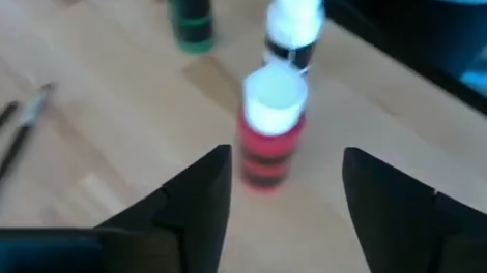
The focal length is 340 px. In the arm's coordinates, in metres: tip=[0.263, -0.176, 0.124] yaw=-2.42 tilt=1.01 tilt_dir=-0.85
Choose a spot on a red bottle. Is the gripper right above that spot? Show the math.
Red bottle: at (270, 127)
Going straight down, the gripper lands at: (276, 258)
Offset right in the picture: about -0.006 m
Offset up in the picture: about 0.034 m
Picture right, in the arm's axes = (cos(yaw), sin(yaw)) = (cos(-2.42), sin(-2.42)) = (-0.751, -0.661)
Picture up, in the arm's axes = (-sin(yaw), cos(yaw)) = (0.661, -0.751)
Move = offset right * picture right + offset up * picture up = -0.006 * (-0.751, -0.661) + 0.034 * (0.661, -0.751) = (0.027, -0.022) m
Goal = tip + move = (0.263, -0.176) + (0.027, -0.022) = (0.290, -0.198) m
Length of the move = sqrt(0.027^2 + (-0.022)^2) = 0.035 m
Lined up (within 0.02 m)? 0.035 >= 0.02, so no
